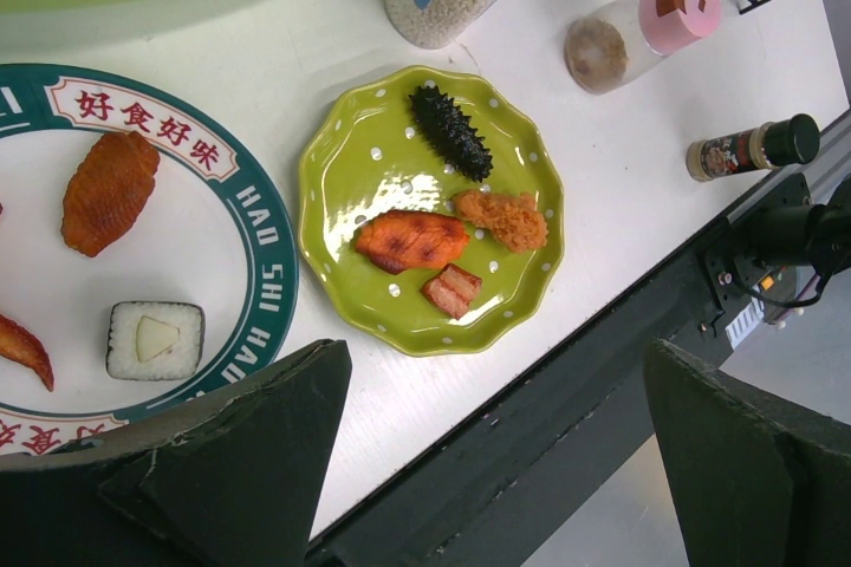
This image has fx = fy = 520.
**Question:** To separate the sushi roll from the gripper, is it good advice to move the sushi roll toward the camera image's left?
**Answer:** yes

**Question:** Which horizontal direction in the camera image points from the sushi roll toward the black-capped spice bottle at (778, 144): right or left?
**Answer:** right

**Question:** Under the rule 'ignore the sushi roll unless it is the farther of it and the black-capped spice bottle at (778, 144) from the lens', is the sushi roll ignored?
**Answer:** yes

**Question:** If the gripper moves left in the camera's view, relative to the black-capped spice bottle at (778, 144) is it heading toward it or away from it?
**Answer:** away from it

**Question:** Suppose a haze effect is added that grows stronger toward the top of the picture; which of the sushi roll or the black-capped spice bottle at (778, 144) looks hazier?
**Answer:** the black-capped spice bottle

